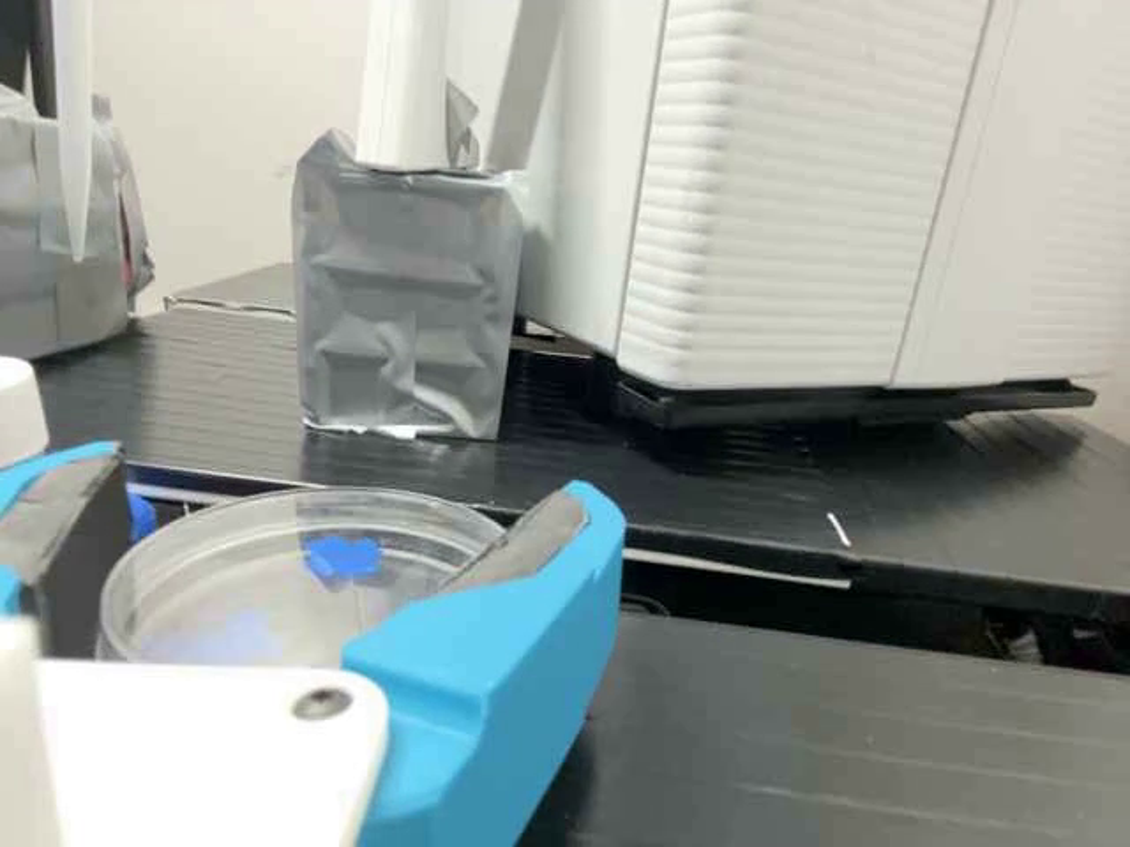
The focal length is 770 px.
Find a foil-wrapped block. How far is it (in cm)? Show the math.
Position in the image: (406, 292)
Endpoints: (387, 435), (412, 172)
Size in the image = √((412 - 387)² + (435 - 172)²) = 264 px
Physical size ≈ 11.5 cm
Distance from the camera = focal length × physical size / size in the image = 770 × 11.5 / 264 = 33.5 cm
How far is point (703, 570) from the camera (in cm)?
27.6
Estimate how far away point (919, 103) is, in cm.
31.2
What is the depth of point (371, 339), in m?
0.334
